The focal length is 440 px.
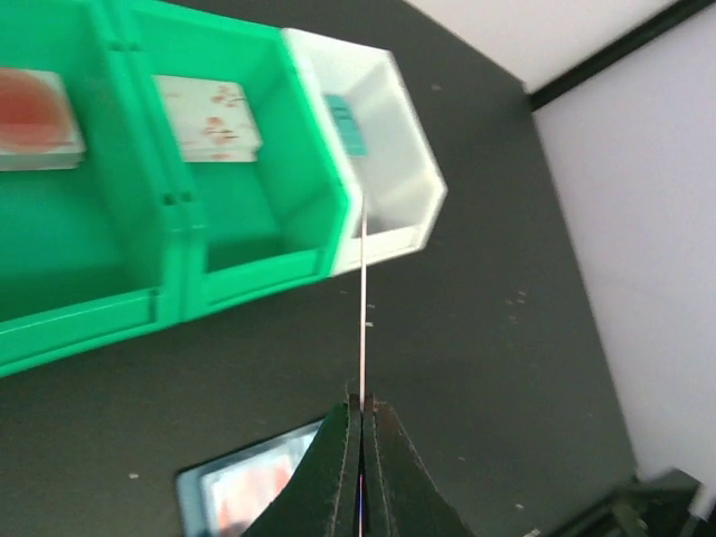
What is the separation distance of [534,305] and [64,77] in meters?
0.56

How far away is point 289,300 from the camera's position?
13.58 inches

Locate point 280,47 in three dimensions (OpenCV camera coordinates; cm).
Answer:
(-5.6, -16.1, 31.3)

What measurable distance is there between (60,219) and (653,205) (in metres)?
0.82

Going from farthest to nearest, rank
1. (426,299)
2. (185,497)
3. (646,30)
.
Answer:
(646,30), (426,299), (185,497)

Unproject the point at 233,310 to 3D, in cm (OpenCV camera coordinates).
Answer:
(-8.9, 2.7, 31.2)

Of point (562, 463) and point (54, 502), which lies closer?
point (54, 502)

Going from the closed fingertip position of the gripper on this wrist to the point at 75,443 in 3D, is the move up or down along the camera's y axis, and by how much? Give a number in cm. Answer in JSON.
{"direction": "down", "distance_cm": 5.8}

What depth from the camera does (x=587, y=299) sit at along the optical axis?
0.71 m

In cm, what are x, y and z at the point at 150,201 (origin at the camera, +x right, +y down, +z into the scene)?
(-10.7, -3.6, 22.4)

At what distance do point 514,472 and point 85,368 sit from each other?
0.41m

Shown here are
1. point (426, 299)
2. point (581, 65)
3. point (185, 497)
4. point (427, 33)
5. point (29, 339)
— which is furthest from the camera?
point (581, 65)

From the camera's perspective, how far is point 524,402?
50.8cm

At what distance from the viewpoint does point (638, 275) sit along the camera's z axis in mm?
735

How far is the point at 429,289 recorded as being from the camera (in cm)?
45.9

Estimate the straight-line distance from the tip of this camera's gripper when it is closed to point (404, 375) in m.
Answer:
0.31

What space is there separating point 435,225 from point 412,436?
0.23m

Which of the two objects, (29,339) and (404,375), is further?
(404,375)

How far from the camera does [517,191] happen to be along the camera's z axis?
2.195 ft

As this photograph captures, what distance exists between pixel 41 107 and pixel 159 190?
4.07 inches

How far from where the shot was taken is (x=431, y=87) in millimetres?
599

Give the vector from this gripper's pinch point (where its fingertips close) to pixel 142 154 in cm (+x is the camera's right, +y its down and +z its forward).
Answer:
(-11.0, -9.2, 12.5)

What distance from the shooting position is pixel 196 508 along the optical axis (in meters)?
0.25

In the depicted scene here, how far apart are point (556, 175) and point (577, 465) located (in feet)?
1.79

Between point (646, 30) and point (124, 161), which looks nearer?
point (124, 161)

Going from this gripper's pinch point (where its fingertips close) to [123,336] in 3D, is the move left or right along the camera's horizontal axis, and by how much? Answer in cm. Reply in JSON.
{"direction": "left", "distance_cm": 12.6}

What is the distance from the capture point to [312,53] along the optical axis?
13.85 inches
